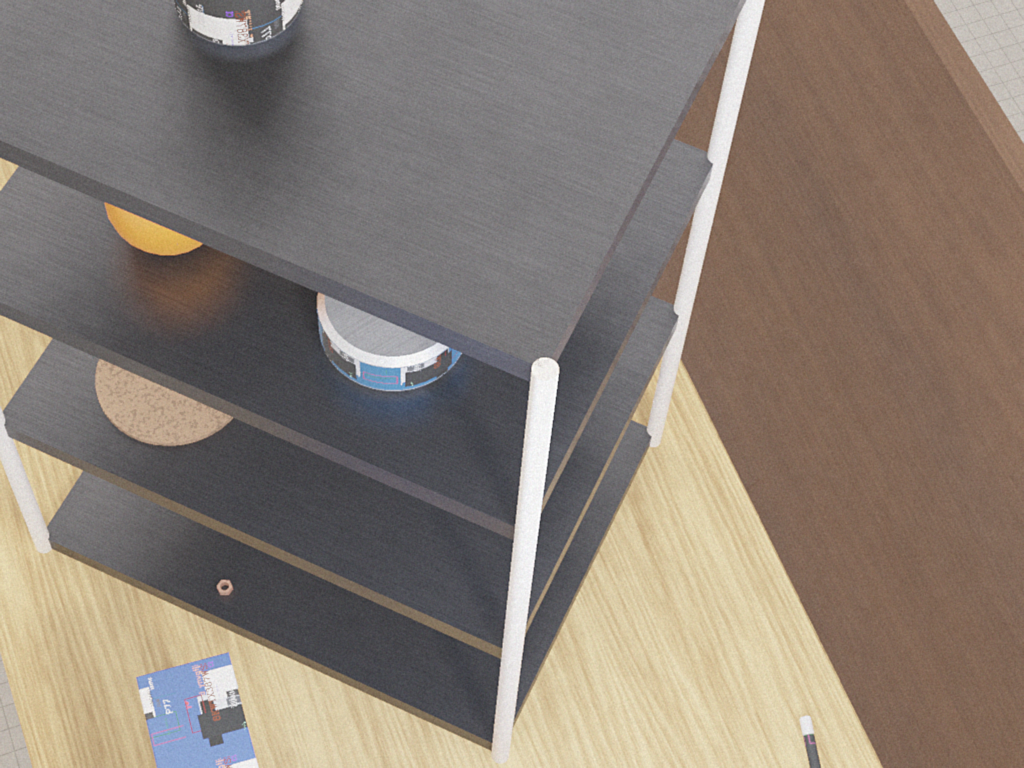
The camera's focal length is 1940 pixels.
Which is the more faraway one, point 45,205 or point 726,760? point 726,760
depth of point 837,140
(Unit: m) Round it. 1.6
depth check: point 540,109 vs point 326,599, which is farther point 326,599
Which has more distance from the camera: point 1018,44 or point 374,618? point 1018,44
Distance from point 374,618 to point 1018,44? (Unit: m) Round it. 1.9
